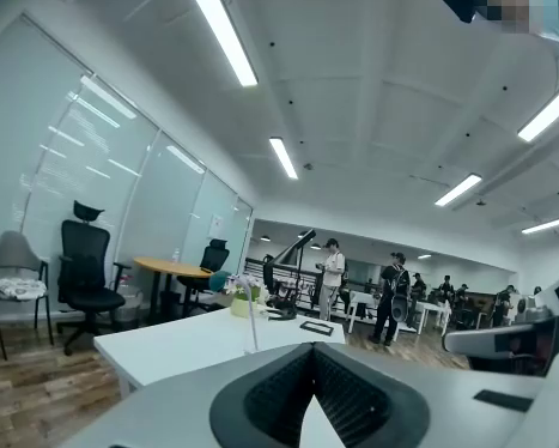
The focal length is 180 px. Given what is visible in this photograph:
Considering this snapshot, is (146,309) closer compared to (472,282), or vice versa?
(146,309)

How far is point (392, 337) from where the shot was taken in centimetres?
238.8

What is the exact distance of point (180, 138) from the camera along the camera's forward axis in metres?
2.545

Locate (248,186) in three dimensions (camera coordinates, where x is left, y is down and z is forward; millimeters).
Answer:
(770, -934, 4540)

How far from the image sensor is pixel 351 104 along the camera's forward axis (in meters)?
2.680

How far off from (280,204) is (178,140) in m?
2.944

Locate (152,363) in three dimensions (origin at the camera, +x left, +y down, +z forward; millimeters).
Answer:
(295, 288, 293)

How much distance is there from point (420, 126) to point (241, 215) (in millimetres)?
4129

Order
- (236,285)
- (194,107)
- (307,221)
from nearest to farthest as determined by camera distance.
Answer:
1. (236,285)
2. (194,107)
3. (307,221)

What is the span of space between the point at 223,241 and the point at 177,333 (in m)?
2.611

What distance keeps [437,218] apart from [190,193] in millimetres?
5441

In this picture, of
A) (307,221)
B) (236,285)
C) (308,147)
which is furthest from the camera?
(307,221)

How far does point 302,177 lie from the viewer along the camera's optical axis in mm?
4935

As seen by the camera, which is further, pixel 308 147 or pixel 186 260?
pixel 308 147

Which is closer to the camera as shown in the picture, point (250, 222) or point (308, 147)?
point (308, 147)

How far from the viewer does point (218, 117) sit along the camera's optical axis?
124.29 inches

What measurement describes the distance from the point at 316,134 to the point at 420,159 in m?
2.215

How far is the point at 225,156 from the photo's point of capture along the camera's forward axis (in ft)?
11.772

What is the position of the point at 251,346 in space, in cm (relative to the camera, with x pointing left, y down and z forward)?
(9.2, 35.3, 45.7)

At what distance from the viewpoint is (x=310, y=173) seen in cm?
491.5

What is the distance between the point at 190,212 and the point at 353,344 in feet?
11.205

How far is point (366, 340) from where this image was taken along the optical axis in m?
2.458

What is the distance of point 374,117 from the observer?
2719mm
